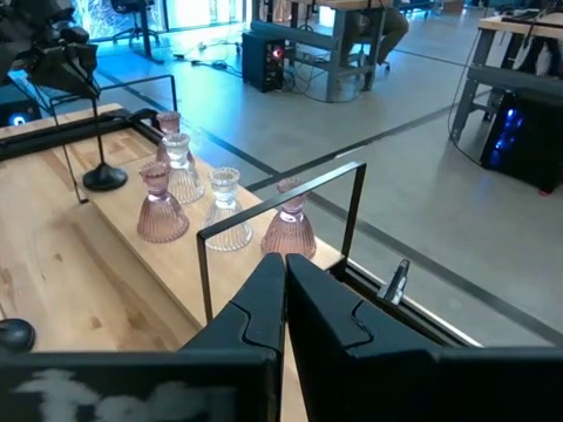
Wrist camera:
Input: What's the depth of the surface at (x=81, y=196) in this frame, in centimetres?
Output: Around 63.4 cm.
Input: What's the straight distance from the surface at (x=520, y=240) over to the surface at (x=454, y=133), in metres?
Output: 1.319 m
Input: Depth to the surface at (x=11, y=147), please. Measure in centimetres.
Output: Roughly 73.5 cm.
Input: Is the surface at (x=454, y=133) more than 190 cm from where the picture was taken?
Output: yes
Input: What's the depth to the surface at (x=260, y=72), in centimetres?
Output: The camera is 381.5 cm from the surface at (x=260, y=72).
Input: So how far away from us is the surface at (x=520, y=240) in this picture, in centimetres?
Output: The surface at (x=520, y=240) sits about 212.7 cm away.
